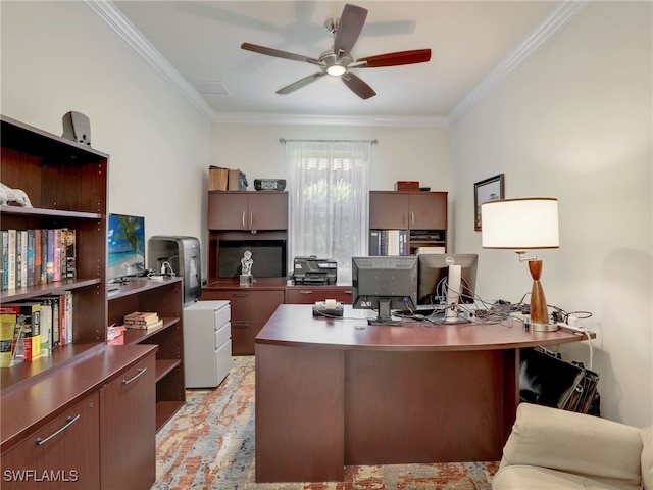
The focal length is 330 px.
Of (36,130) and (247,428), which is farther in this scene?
(247,428)

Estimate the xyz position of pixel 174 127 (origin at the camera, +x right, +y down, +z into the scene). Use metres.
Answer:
(-1.52, -1.18, 3.29)

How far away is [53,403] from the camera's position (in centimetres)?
112

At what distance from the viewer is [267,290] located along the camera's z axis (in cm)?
369

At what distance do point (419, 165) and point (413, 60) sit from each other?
2241 mm

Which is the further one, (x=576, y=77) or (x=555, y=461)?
(x=576, y=77)

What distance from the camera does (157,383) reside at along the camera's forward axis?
261 centimetres

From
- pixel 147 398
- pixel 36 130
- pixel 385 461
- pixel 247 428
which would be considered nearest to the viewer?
pixel 36 130

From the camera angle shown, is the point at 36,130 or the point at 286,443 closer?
the point at 36,130

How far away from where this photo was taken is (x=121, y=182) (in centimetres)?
242

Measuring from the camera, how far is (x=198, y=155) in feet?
12.8

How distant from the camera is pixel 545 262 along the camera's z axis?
247 centimetres

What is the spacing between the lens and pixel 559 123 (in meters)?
2.35

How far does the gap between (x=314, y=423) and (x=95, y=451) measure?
990 millimetres

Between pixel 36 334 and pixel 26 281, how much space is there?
0.81ft

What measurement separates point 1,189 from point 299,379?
1.54 metres

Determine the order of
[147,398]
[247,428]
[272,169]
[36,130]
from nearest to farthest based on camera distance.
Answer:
[36,130] → [147,398] → [247,428] → [272,169]

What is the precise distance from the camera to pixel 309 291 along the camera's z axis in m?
3.73

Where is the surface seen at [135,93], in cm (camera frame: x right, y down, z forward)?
(-152, -121, 261)

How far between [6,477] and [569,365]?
2475 mm

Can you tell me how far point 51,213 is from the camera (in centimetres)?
138

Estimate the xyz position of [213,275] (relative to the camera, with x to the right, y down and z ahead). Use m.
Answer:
(-1.46, 0.39, 4.24)

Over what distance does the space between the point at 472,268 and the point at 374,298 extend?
0.72 m
